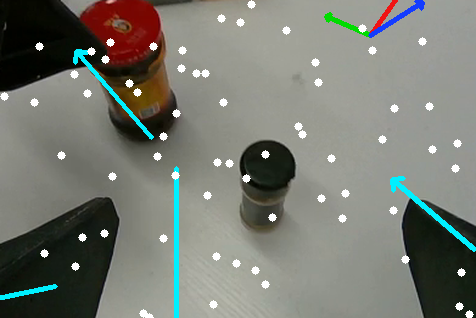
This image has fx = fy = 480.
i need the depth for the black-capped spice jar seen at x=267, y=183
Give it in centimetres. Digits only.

34.0

